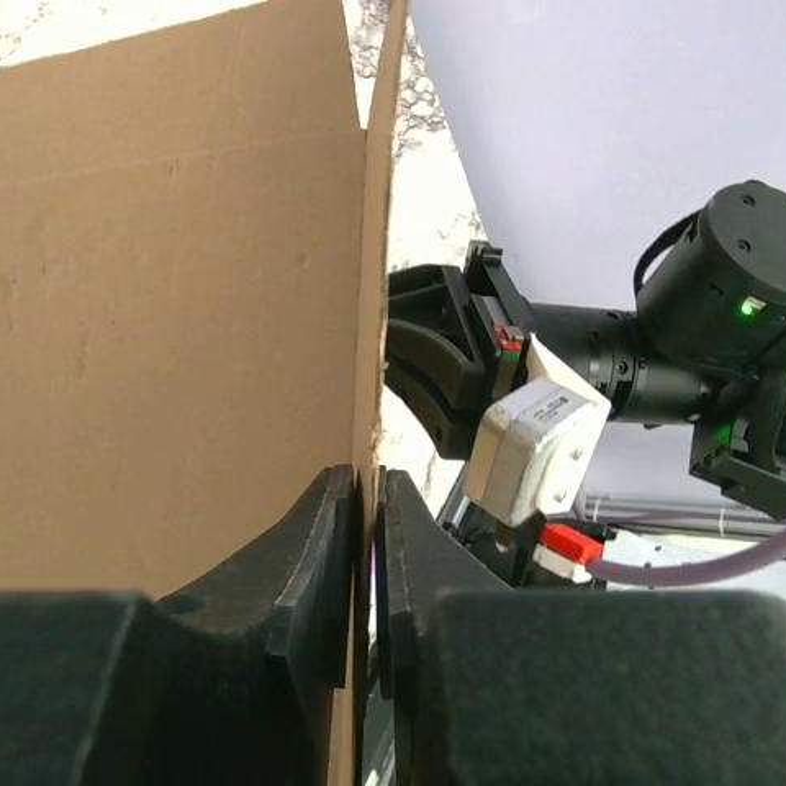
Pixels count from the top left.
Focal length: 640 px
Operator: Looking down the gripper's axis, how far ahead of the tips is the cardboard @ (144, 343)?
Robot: 56 mm.
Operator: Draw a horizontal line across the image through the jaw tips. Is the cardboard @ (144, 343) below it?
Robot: No.
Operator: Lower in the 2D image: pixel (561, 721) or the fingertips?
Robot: Pixel (561, 721).
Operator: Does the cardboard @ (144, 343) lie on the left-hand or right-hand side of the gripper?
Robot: Left.
